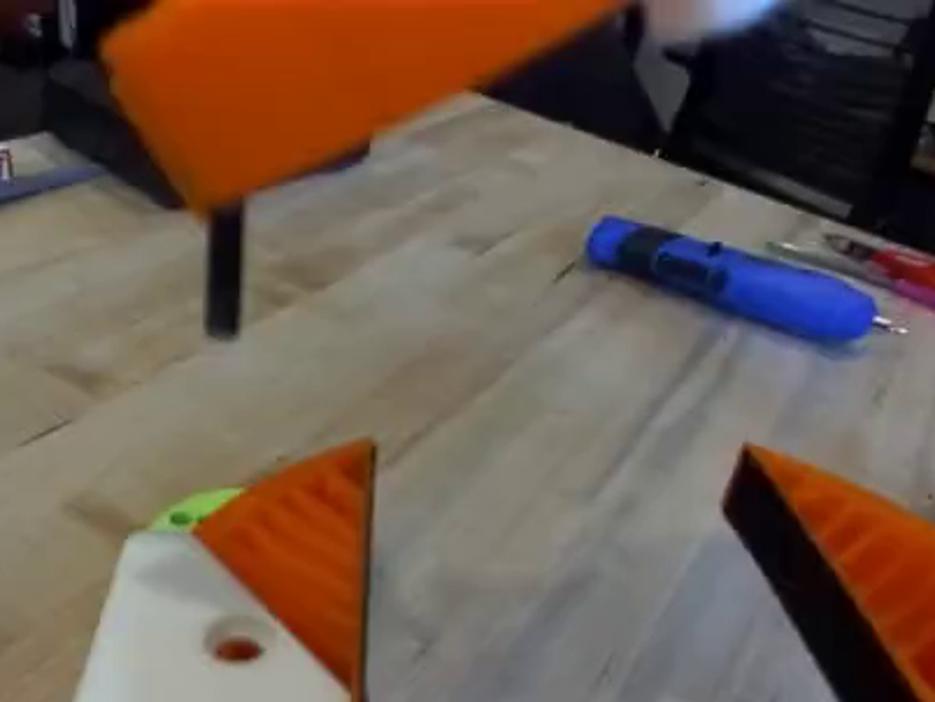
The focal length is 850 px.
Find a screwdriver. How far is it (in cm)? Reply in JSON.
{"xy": [731, 277], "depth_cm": 61.2}
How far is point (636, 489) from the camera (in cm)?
45.2
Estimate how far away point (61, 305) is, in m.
0.511
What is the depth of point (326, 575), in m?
0.121
